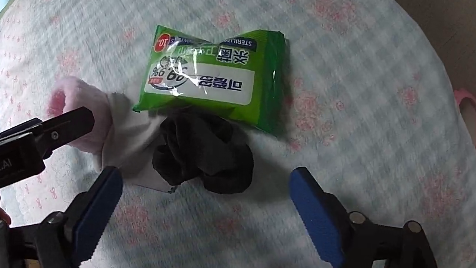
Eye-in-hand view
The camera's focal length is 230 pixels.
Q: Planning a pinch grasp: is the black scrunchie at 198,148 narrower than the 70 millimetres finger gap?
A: Yes.
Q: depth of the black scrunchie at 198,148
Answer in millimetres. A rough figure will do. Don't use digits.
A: One hundred thirty-three millimetres.
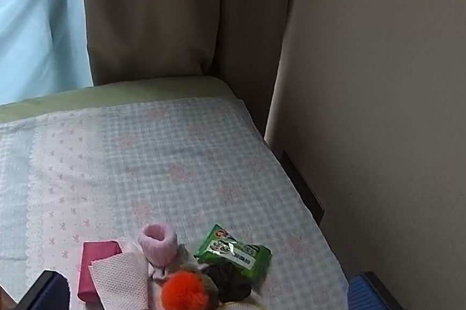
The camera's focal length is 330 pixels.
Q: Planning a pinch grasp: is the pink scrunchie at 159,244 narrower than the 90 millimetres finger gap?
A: Yes.
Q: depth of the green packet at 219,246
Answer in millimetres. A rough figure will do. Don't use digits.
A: Five hundred thirty millimetres.
